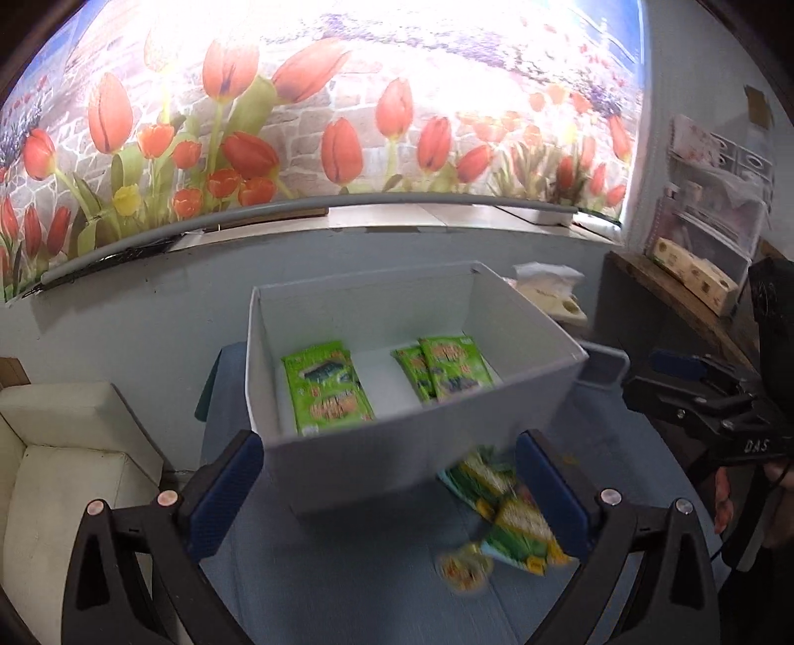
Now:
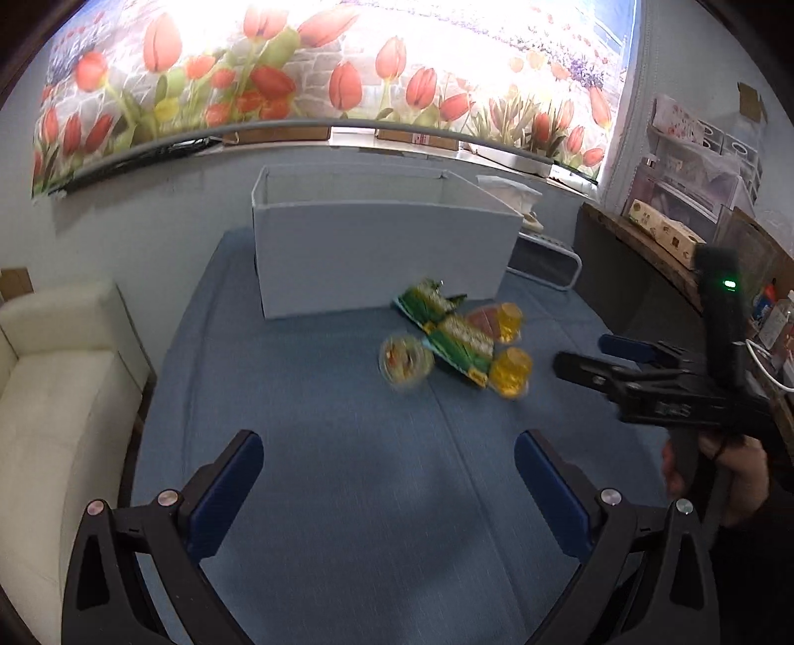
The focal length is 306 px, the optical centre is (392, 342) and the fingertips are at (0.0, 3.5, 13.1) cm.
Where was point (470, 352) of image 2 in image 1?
[529, 541]
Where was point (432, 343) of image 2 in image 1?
[492, 544]
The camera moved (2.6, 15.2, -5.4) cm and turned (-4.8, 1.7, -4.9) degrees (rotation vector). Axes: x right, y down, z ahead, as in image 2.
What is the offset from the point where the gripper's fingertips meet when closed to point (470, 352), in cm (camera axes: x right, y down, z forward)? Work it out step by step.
Same point in image 1: (529, 541)
Lens distortion: too large to triangulate
Estimated depth ~ 27.2 cm
Right of the camera ~ 7.2 cm
Down from the camera ~ 0.9 cm
Offset = (right, down, depth) - fingertips = (7.2, 0.9, 27.2) - (0.0, 3.5, 13.1) = (7.2, -2.6, 14.1) cm
Would the fingertips close on that exact spot? no
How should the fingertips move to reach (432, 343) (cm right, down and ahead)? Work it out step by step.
Same point in image 1: (492, 544)
Lens distortion: too large to triangulate
Estimated depth ~ 26.9 cm
Right of the camera = (x - centre x) * depth / focal length = (432 - 392) * 26.9 / 306 = 3.5 cm
Down from the camera = (y - centre y) * depth / focal length = (343 - 342) * 26.9 / 306 = 0.1 cm
Offset = (right, down, depth) - fingertips = (3.5, 0.1, 26.9) - (0.0, 3.5, 13.1) = (3.5, -3.4, 13.8) cm
Would the fingertips close on that exact spot? no
